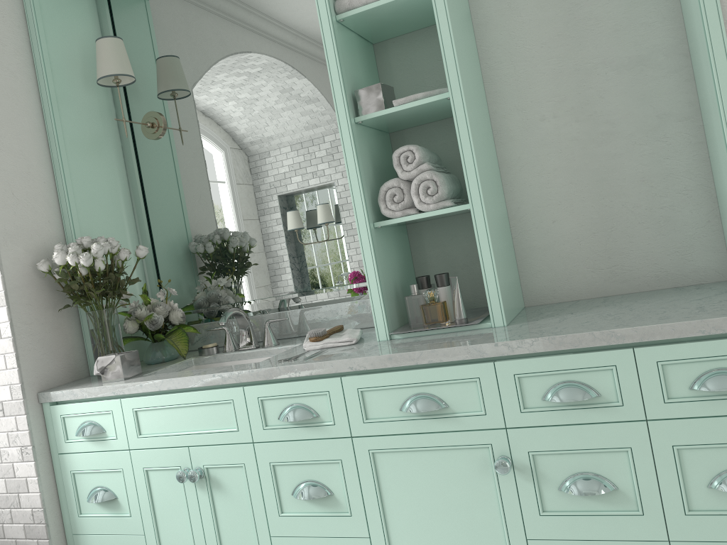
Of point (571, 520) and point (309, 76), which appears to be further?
point (309, 76)

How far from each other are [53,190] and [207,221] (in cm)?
73

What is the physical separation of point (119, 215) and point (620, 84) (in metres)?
2.46

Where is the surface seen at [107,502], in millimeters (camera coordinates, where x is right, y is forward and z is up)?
(-1068, 2626, -1072)

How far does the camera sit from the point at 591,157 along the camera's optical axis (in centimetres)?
249

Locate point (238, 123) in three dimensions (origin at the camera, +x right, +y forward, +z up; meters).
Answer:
(-0.62, 3.10, 0.61)

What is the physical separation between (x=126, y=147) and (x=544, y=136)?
216cm

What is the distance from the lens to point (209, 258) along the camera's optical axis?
3.22 metres

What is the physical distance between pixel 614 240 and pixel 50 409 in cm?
246

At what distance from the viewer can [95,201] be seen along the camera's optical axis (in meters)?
3.14

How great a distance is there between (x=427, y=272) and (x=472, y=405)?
87cm

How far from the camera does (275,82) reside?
9.87 feet

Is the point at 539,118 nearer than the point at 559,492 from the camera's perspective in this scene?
No

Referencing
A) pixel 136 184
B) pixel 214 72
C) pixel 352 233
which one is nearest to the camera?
pixel 352 233

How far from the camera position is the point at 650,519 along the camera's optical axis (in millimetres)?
1815

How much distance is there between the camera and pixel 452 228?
272 centimetres

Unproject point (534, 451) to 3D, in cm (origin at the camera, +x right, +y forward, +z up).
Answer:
(53, 194, -63)

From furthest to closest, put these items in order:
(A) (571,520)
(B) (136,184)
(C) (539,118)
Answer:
(B) (136,184) > (C) (539,118) > (A) (571,520)

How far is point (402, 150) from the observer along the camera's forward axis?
2390 millimetres

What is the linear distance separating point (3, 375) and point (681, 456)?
8.58 feet

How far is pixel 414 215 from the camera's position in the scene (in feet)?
7.78

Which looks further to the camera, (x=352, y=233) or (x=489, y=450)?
(x=352, y=233)

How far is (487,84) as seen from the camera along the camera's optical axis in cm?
263
